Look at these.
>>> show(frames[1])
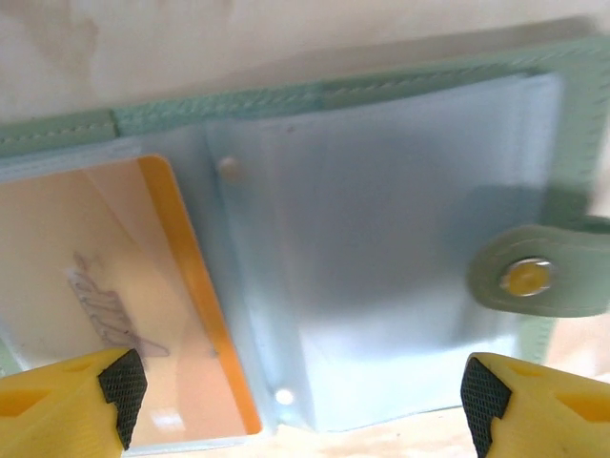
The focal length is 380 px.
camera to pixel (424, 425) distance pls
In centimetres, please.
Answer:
13.0 cm.
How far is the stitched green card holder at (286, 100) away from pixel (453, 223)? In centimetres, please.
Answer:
4.8 cm.
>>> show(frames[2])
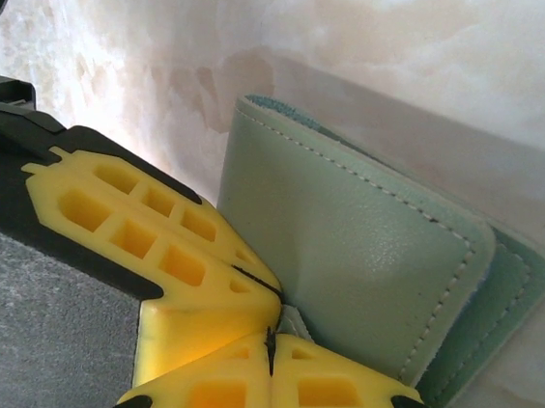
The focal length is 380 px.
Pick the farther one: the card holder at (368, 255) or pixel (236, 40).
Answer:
Pixel (236, 40).
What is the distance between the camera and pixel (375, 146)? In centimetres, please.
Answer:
8.8 cm.
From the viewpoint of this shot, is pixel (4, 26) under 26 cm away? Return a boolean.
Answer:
False
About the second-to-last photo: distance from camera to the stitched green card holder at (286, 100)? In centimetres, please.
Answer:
7.8 cm.
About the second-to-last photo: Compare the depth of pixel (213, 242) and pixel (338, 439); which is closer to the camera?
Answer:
Pixel (213, 242).
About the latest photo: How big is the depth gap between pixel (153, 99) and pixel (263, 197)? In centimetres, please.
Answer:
6.8 cm.
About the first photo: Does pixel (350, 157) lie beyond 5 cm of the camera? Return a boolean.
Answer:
True
